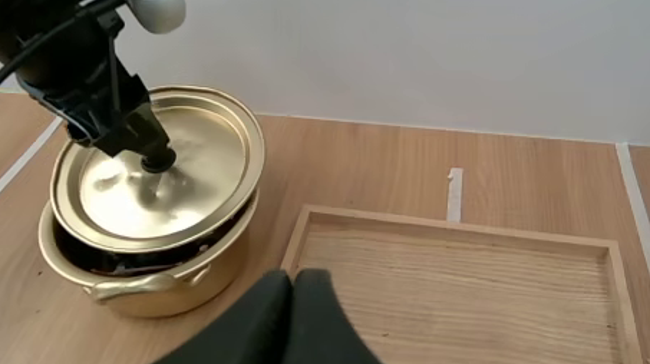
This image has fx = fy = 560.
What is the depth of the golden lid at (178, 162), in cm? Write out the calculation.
Physical size ≈ 16.6 cm
Opposite edges: (69, 230), (253, 116)
Size in the image = √((253 - 69)² + (230 - 116)²) = 216 px
Depth = focal length × physical size / size in the image = 560 × 16.6 / 216 = 43.0 cm
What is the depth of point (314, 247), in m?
0.471
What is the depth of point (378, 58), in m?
0.553
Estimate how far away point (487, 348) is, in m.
0.396
